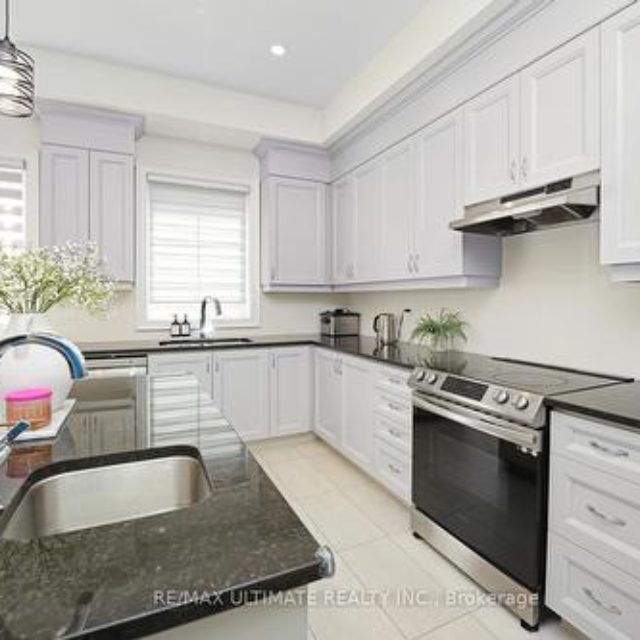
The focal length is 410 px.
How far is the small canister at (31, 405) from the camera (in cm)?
121.5
